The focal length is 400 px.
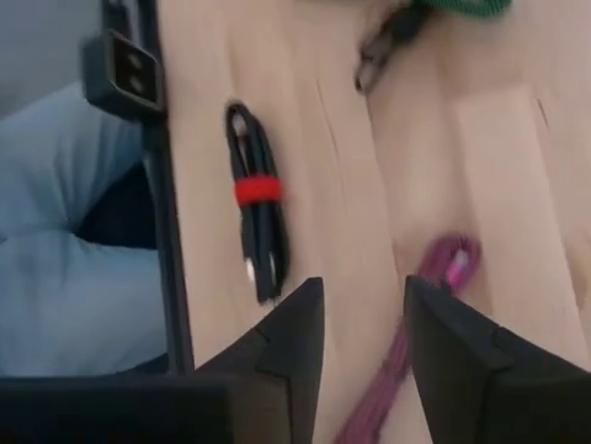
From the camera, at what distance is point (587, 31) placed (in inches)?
8.21

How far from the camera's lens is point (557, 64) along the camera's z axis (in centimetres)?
21.3

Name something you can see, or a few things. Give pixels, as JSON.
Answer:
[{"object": "maroon cable", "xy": [437, 258]}, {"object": "red tie", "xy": [256, 196]}]

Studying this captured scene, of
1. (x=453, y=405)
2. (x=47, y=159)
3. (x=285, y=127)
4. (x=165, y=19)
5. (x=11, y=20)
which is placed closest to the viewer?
(x=453, y=405)

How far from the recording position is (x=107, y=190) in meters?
0.704

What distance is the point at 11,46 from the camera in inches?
66.70

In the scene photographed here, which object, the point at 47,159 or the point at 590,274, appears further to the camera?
the point at 47,159

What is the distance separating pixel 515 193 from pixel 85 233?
67.2 centimetres

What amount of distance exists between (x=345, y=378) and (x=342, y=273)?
64mm

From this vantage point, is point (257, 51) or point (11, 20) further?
point (11, 20)

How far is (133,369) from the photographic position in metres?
0.670

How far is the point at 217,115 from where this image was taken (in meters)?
0.296

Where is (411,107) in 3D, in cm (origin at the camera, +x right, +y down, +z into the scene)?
(7.2, -7.1, 24.2)

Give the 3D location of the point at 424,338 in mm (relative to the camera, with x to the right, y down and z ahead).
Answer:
(29, 26, 86)

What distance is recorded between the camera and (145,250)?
2.161 feet

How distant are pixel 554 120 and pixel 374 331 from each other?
0.159m

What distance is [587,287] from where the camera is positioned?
197 mm

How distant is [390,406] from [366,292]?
0.065 metres
